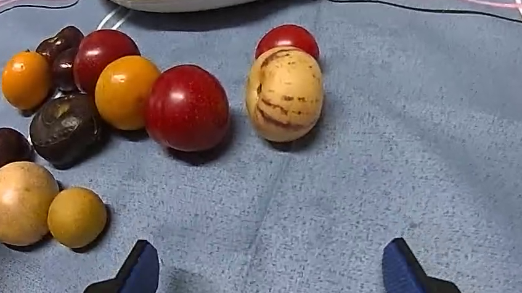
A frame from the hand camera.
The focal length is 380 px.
Would a 1.9 cm slot accommodate the pale streaked oval fruit at pixel (284, 95) widthwise? Reply YES or NO.

NO

Distance between the glossy red fruit at pixel (187, 108) and the orange round fruit at pixel (126, 90) please
Give it in cm.

3.9 cm

Which of these two is further from the camera: the pale streaked oval fruit at pixel (284, 95), the dark purple fruit at pixel (65, 128)?

the dark purple fruit

Please report the distance between the lens and the tan round fruit at pixel (18, 202). Give it in cm.

13.9 cm

